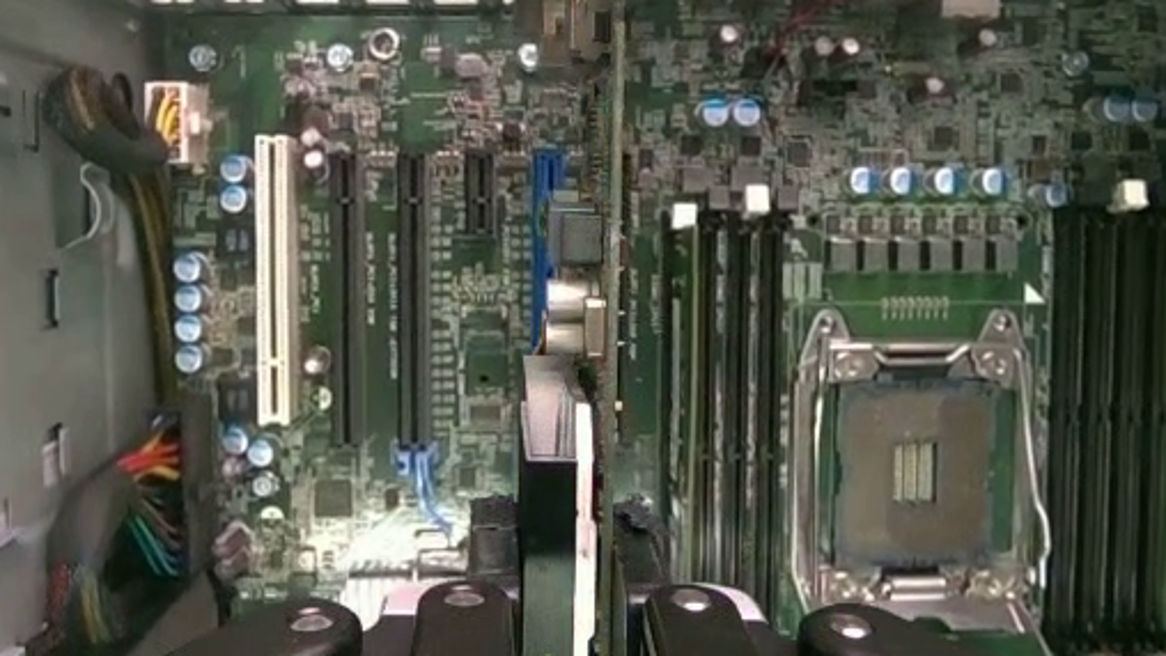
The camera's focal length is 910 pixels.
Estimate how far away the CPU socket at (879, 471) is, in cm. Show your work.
Real size ~ 7.8 cm
Edge pixels: (793, 471), (1038, 471)
Apparent size = 1038 - 793 = 245 px
Distance = focal length * real size / apparent size = 910 * 7.8 / 245 = 29.0 cm
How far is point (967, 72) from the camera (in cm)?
27.9
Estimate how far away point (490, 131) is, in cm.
27.8
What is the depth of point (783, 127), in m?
0.279
